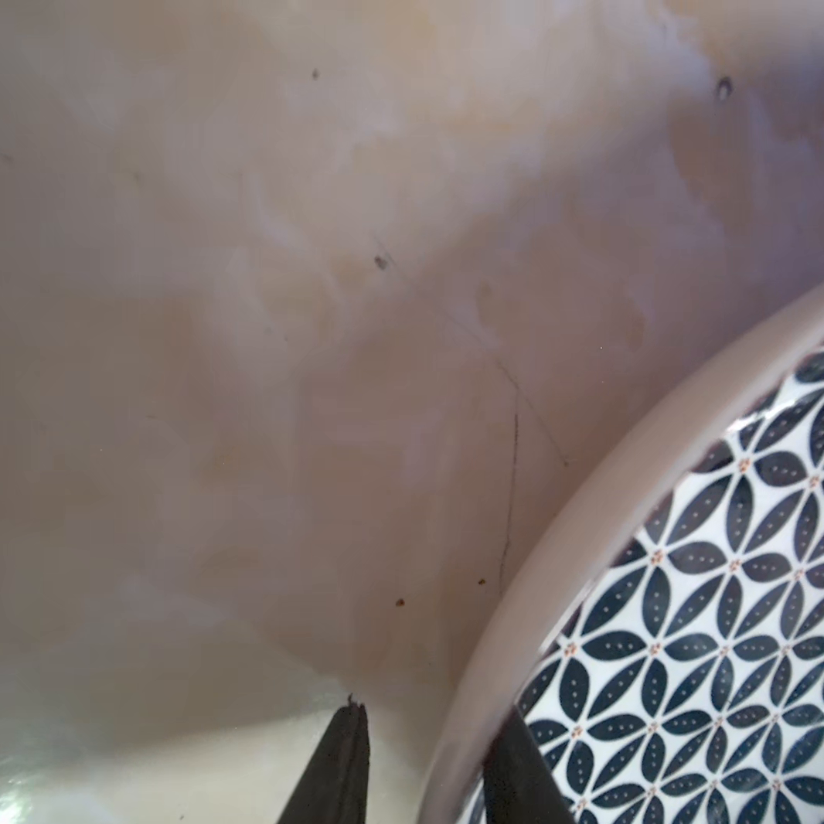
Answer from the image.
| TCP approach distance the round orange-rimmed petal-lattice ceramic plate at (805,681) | 4.4 cm |
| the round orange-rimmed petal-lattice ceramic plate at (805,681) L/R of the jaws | right |
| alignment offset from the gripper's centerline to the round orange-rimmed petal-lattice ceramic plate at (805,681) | 11.5 cm right / 3.9 cm down |
